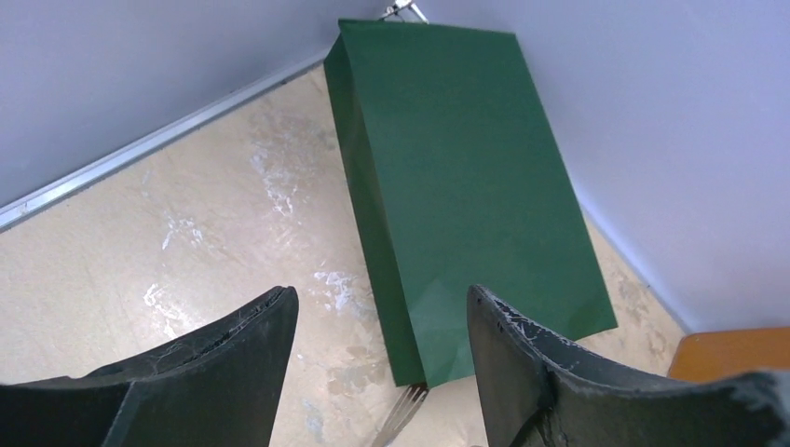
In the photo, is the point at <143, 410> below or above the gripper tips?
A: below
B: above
A: below

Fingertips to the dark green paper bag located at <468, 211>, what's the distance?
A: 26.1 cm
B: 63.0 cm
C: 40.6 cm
A: 26.1 cm

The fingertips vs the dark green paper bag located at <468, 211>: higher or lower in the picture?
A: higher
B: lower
B: lower

